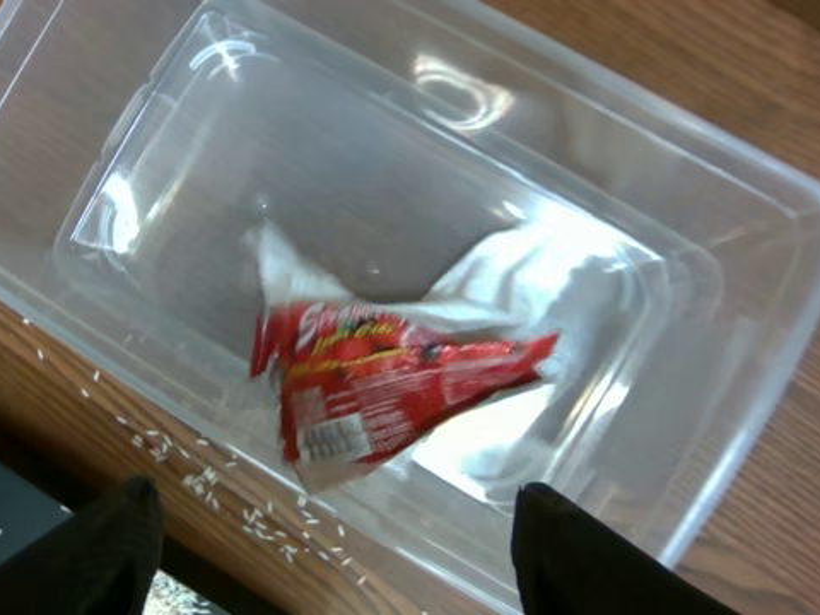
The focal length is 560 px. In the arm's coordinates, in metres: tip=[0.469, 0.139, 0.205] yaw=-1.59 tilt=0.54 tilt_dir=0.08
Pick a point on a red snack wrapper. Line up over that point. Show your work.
Red snack wrapper: pixel (356, 368)
Where the gripper would land: (360, 403)
Gap right in the image ≈ 0.000 m
Gap up in the image ≈ 0.021 m
Image right, in the arm's axes = (cos(yaw), sin(yaw)) = (cos(-1.59), sin(-1.59)) = (-0.019, -1.000)
Image up, in the arm's axes = (-sin(yaw), cos(yaw)) = (1.000, -0.019)
Move = gap right × image right + gap up × image up = 0.000 × (-0.019, -1.000) + 0.021 × (1.000, -0.019) = (0.021, 0.000) m
Target = tip + move = (0.469, 0.139) + (0.021, 0.000) = (0.490, 0.139) m
Distance to move = √(0.021² + 0.000²) = 0.021 m
Lined up already (within 0.02 m)? 0.021 ≥ 0.02, so no
